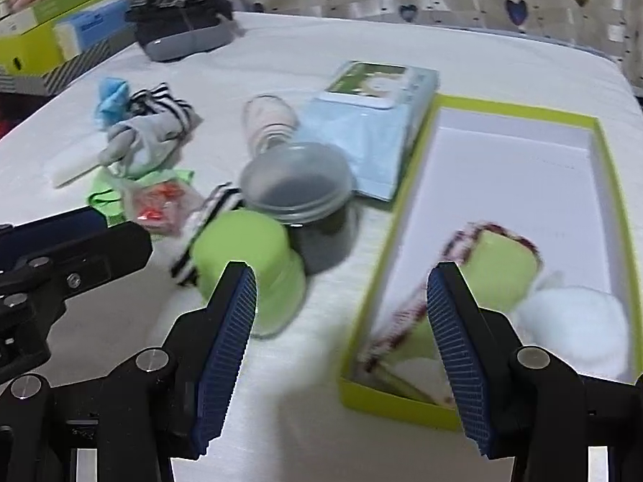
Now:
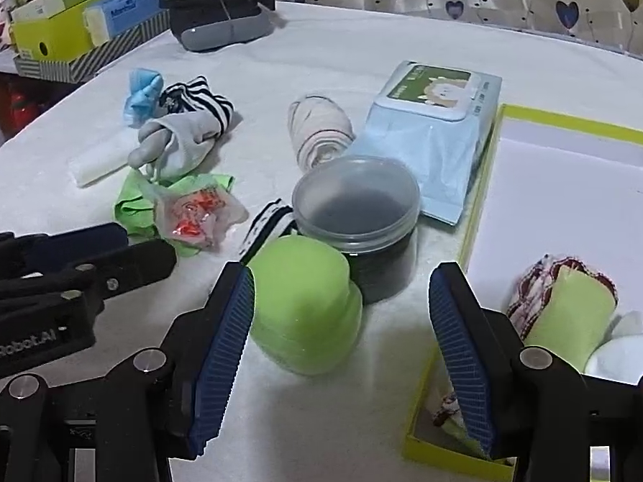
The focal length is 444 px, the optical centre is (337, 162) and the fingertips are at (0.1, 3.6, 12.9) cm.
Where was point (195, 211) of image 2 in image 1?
[158, 199]
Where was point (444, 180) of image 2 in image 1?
[376, 162]
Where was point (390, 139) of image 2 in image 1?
[327, 127]
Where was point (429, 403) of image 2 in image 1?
[361, 352]
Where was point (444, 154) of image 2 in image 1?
[376, 138]
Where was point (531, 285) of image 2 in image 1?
[453, 247]
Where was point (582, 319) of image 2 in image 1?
[504, 277]
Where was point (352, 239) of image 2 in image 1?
[290, 211]
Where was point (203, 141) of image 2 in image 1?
[166, 140]
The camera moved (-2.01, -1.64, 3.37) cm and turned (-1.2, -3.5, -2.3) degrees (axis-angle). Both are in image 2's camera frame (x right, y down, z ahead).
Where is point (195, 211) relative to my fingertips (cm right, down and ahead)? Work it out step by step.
Match in image 1: (158, 199)
Lens distortion: small
Corrected for the turn = (158, 199) rotated by (1.2, 3.5, 2.3) degrees = (188, 182)
Shift in y = 182 - 211 = -29 px
Pixels from centre = 182 - 162 = 20 px
Depth = (focal length * move down - pixels from centre * move ahead) / shift = (444 * (-1.64) - 20 * 3.37) / (-29) = (-728.16 - 67.4) / (-29) = -795.56 / (-29) = 27.4 cm
Right of the camera ~ -9.1 cm
Down from the camera ~ 3.2 cm
Offset = (right, down, depth) - fingertips = (-9.1, 3.2, 27.4) - (0.1, 3.6, 12.9) = (-9.2, -0.4, 14.5) cm
Is that point where the fingertips would close? no
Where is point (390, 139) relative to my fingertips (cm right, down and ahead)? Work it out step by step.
Match in image 1: (327, 127)
Lens distortion: small
Corrected for the turn = (327, 127) rotated by (1.2, 3.5, 2.3) degrees = (356, 118)
Shift in x = 356 - 390 = -34 px
Pixels from centre = 356 - 337 = 19 px
Depth = (focal length * move right - pixels from centre * move ahead) / shift = (444 * (-2.01) - 19 * 3.37) / (-34) = (-892.44 - 64.03) / (-34) = -956.47 / (-34) = 28.1 cm
Right of the camera = (x - centre x) * depth / focal length = (390 - 337) * 28.1 / 444 = 3.4 cm
Down from the camera = (y - centre y) * depth / focal length = (139 - 162) * 28.1 / 444 = -1.5 cm
Offset = (right, down, depth) - fingertips = (3.4, -1.5, 28.1) - (0.1, 3.6, 12.9) = (3.3, -5.1, 15.2) cm
Is that point where the fingertips would close? no
